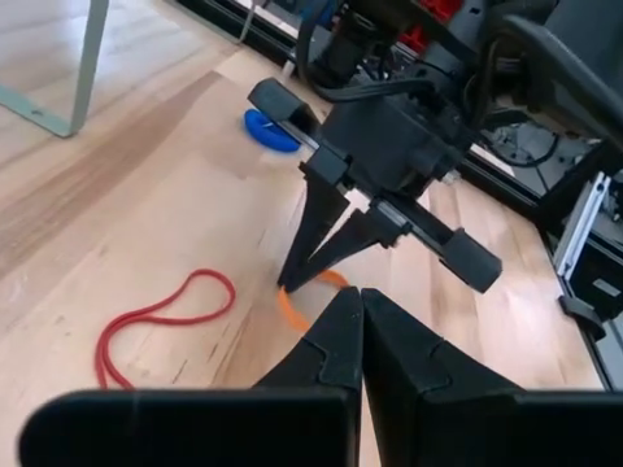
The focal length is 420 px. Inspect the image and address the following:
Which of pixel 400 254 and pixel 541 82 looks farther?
pixel 400 254

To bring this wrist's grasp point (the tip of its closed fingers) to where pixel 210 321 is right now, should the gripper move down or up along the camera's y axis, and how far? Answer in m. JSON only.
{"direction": "down", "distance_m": 0.028}

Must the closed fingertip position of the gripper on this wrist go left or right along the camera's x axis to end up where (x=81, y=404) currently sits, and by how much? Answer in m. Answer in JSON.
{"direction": "left", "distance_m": 0.032}

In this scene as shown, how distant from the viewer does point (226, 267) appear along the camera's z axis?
26.5cm

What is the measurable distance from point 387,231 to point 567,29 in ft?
0.411

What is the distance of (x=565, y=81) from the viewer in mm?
159

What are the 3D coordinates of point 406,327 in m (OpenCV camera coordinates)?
(0.018, 0.018, 0.080)

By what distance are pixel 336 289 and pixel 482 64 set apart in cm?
17.0

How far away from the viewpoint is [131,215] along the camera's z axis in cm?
25.7

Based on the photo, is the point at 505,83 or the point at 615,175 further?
the point at 615,175

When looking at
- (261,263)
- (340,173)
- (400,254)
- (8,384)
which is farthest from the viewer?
(400,254)

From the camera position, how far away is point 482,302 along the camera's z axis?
0.381 m

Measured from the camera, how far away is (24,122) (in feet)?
0.878

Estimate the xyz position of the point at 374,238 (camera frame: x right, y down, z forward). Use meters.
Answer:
(0.037, 0.003, 0.244)

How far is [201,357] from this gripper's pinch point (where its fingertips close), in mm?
134

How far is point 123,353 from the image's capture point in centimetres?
19.8

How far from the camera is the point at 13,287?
195mm

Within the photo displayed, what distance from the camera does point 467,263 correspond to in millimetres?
223

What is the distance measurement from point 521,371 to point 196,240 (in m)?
0.276

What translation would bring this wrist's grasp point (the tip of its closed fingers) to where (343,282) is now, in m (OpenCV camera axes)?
(0.010, 0.016, 0.199)

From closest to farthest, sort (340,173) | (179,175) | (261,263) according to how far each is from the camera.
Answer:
(340,173)
(261,263)
(179,175)

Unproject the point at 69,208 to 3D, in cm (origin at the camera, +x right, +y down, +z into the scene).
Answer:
(-13.7, -1.4, 24.0)

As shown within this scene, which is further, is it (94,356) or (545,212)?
(545,212)

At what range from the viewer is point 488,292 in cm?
40.1

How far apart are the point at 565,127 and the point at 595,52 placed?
3.3cm

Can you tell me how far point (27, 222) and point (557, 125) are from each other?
0.876ft

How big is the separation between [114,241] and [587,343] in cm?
45.4
